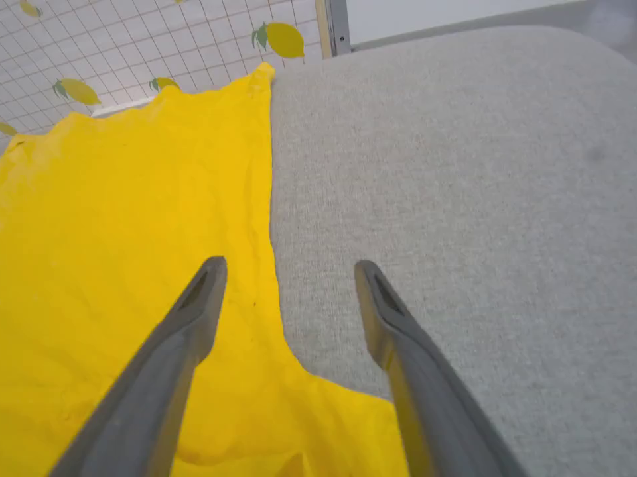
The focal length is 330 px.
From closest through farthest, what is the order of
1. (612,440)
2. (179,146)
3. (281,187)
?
(612,440)
(281,187)
(179,146)

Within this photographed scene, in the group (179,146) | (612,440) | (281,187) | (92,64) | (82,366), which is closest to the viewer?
(612,440)

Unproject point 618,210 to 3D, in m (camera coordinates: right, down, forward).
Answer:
(0.168, -0.016, 0.198)

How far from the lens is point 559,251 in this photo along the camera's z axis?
189 mm

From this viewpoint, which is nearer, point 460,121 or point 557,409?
point 557,409

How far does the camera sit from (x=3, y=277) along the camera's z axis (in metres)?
0.221

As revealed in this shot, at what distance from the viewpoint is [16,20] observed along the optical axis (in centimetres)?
66.4

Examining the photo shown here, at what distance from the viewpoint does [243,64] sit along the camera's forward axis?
79.9 cm

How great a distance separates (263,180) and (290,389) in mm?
145

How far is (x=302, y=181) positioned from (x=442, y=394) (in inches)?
7.33

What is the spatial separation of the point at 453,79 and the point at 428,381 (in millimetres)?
290

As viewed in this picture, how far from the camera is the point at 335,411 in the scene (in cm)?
14.9

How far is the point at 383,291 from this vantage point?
0.096m

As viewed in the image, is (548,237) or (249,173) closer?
(548,237)

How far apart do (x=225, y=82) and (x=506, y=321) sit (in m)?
0.869

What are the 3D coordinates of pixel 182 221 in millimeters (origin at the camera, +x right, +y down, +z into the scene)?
(-99, -12, 229)

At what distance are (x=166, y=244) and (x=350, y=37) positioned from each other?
945 millimetres

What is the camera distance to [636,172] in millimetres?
214

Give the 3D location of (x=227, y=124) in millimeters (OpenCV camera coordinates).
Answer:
(-85, -107, 299)

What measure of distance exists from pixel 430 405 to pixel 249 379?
118 millimetres

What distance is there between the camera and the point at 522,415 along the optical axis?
15.0 cm

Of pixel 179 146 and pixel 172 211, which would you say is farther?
pixel 179 146

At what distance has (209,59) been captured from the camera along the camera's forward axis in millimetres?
784
